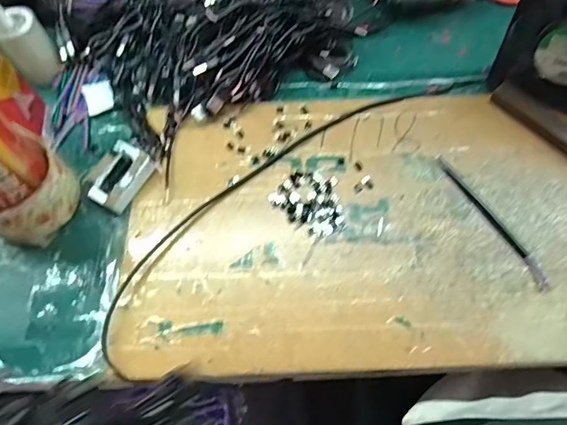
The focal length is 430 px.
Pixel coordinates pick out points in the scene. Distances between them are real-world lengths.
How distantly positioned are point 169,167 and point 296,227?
134mm

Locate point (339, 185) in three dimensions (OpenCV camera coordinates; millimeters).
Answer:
(52, -25, 391)

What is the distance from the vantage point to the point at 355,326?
1.102 feet

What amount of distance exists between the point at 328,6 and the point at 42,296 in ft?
1.23

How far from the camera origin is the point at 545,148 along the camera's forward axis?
39.3cm

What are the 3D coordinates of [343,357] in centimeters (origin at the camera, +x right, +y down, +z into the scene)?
(4.6, 11.1, 32.6)

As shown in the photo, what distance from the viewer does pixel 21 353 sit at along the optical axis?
1.136ft

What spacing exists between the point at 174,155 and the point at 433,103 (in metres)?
0.26

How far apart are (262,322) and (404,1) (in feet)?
1.26

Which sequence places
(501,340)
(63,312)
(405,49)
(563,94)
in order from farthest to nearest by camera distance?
(405,49) → (563,94) → (63,312) → (501,340)

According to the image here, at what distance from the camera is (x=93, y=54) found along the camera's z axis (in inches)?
18.66

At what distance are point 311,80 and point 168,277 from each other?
0.25 m

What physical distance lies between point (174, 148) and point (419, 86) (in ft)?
0.85

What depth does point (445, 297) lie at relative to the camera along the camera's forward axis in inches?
13.45

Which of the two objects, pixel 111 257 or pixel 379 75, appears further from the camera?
pixel 379 75

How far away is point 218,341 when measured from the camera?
33.6 cm

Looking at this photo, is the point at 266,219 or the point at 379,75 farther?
the point at 379,75

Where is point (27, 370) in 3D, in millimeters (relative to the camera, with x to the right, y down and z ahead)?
(-194, 120, 339)

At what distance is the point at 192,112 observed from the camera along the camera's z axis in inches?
16.71

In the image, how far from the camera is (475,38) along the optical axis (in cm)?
46.5

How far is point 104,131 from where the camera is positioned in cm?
44.1

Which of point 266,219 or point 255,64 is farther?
point 255,64

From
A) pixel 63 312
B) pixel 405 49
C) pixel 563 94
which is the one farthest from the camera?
pixel 405 49
